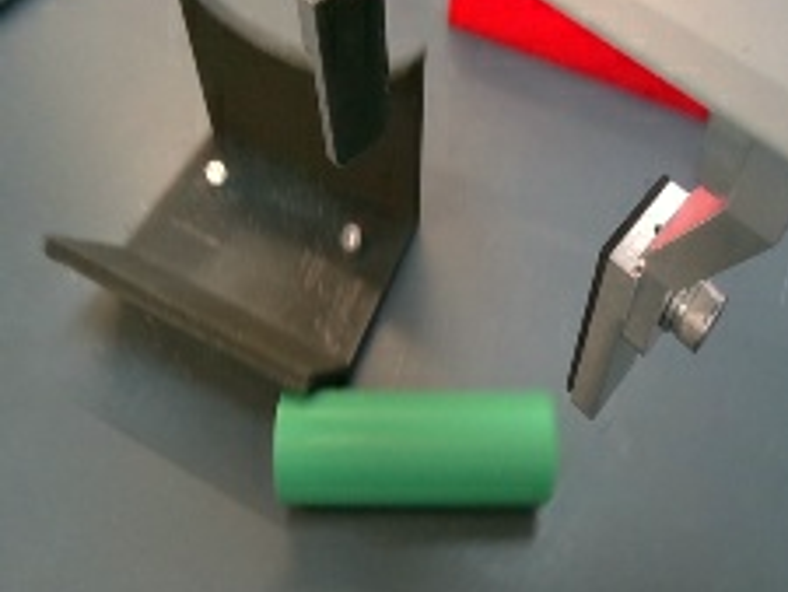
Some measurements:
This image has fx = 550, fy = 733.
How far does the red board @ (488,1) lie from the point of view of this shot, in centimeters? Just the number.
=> 33.7
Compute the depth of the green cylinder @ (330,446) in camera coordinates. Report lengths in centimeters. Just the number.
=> 19.0
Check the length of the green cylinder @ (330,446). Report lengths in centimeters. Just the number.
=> 9.8
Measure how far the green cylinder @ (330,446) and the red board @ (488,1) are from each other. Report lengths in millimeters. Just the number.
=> 247
